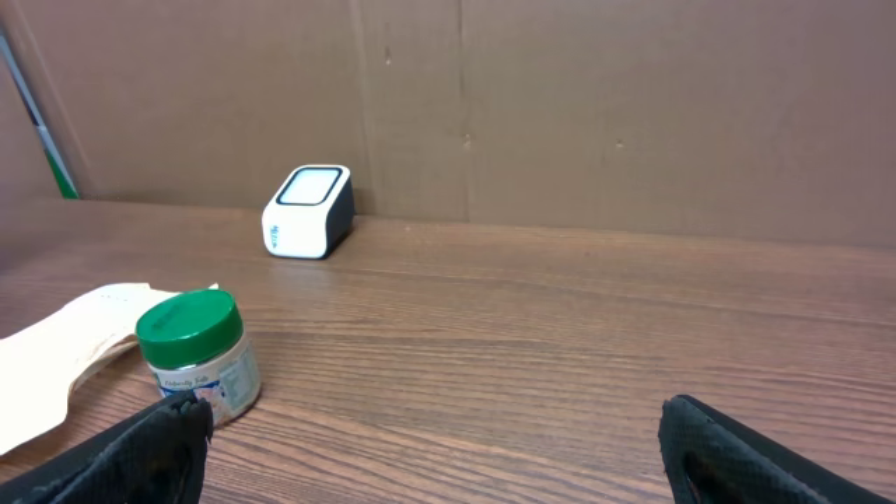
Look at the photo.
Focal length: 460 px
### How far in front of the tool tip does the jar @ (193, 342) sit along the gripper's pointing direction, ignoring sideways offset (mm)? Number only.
174

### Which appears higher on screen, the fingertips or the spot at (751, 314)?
the spot at (751, 314)

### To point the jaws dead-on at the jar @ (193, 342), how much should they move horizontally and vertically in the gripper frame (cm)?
left by 16.7, down by 10.9

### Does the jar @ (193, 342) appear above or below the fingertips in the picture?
above

